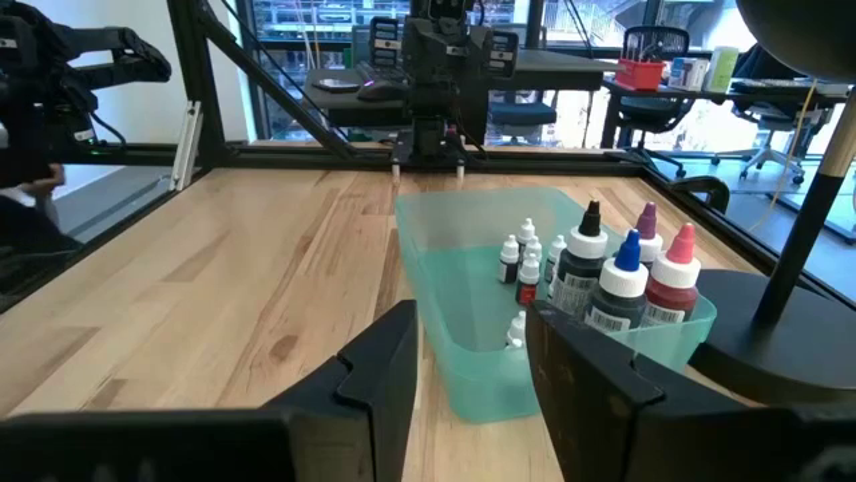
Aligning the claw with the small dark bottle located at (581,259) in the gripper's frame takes 9.5 centimetres to the right and 6.6 centimetres down.
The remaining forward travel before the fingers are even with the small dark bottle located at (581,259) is 19.5 centimetres.
